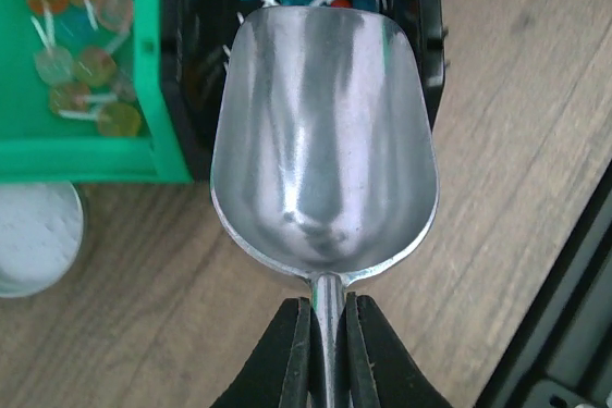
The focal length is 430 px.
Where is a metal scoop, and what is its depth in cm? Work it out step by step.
Location: (326, 175)
Edge pixels: (219, 214), (433, 214)
Apparent size = 433 - 219 = 214 px
Physical size: about 5.3 cm
Distance from the camera = focal length * physical size / apparent size = 430 * 5.3 / 214 = 10.6 cm
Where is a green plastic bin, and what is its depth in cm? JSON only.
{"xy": [23, 145], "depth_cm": 21.0}
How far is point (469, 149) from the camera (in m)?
0.258
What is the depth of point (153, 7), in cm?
18.0
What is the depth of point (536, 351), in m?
0.254
